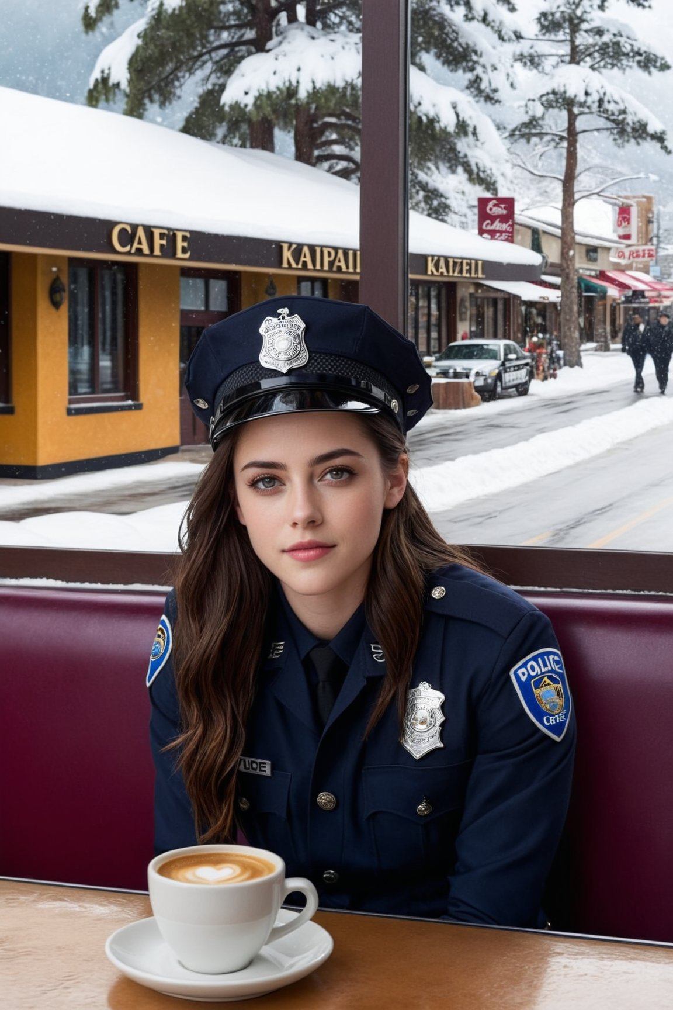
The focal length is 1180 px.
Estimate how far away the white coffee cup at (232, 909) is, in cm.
82.1
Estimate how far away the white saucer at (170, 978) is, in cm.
86.3
